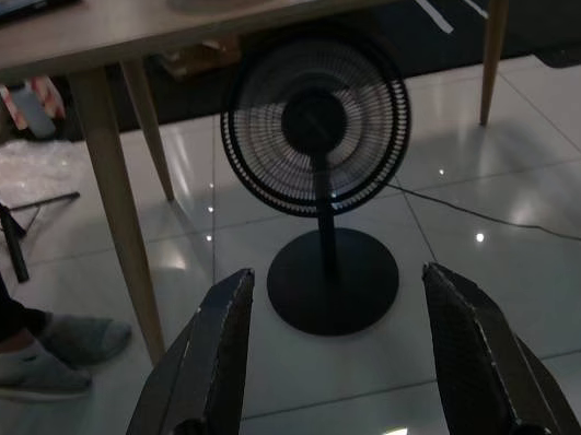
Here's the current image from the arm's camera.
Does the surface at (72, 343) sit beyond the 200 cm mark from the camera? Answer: Nope
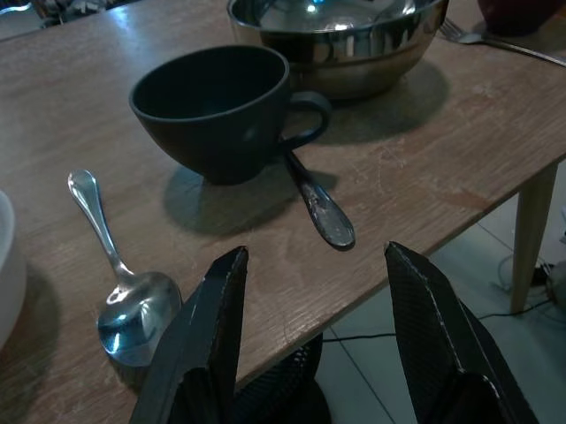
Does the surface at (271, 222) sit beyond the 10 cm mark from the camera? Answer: Yep
